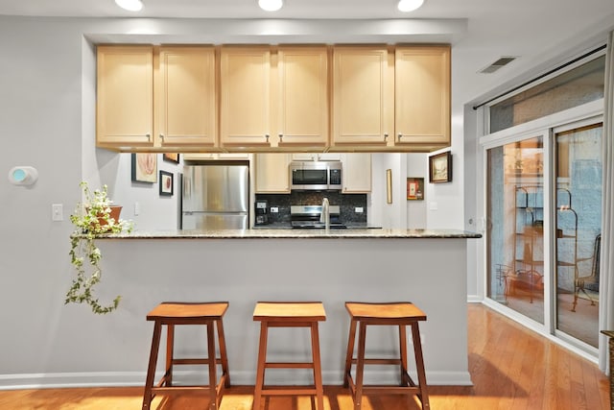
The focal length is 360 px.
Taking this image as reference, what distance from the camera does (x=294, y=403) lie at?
7.47 ft

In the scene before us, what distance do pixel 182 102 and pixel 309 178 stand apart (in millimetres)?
2806

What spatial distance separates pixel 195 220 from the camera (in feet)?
15.6

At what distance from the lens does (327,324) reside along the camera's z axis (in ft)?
8.25

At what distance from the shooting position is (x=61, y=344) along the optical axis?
8.17 ft

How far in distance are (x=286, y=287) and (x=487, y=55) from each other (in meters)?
2.59

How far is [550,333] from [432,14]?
3028 millimetres

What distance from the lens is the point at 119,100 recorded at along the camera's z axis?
265cm

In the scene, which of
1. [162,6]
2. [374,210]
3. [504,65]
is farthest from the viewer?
[374,210]

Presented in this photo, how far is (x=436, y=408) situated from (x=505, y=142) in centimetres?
305

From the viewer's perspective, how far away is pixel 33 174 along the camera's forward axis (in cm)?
247

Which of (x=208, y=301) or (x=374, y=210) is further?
(x=374, y=210)

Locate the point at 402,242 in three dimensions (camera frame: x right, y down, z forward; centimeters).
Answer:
(66, 26, 253)

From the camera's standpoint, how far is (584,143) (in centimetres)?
305

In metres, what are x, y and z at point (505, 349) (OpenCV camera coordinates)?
(1.71, 1.24, 3.14)

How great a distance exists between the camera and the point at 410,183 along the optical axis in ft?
17.4

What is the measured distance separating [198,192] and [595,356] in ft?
14.4

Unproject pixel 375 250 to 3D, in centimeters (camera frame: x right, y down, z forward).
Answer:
(48, 31, 252)

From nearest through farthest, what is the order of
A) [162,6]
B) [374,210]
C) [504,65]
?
[162,6]
[504,65]
[374,210]

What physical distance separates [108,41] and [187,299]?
193cm

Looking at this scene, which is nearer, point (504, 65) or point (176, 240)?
point (176, 240)

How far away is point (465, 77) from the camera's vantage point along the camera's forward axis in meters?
3.62

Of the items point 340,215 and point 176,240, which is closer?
point 176,240
